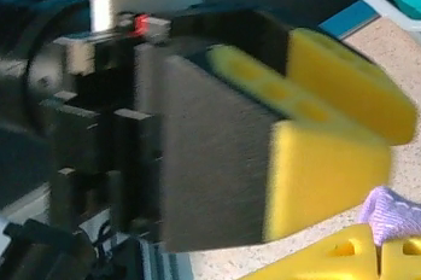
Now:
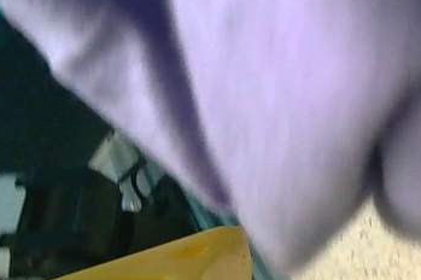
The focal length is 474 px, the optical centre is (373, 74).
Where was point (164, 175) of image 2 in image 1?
[131, 238]
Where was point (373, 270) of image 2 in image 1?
out of view
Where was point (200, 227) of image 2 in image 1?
out of view
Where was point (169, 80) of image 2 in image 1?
out of view
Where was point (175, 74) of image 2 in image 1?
out of view
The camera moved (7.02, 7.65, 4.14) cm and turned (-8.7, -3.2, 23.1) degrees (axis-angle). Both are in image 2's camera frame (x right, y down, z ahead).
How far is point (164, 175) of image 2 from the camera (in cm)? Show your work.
In image 1: (131, 238)
Lens distortion: small
With the camera's turn undone = (131, 238) rotated by (8.7, 3.2, -23.1) degrees = (237, 230)
Disparity in x = 237 - 164 = 73 px
Pixels from centre = 237 - 373 = -136 px
Depth = (focal length · move right - pixels from centre · move ahead) / disparity = (474 · 7.02 - (-136) · 4.14) / 73 = (3327.48 - (-563.04)) / 73 = 3890.52 / 73 = 53.3 cm
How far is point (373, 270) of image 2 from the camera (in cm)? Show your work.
In image 1: out of view, so can't triangulate
Estimated depth ≈ 32.4 cm
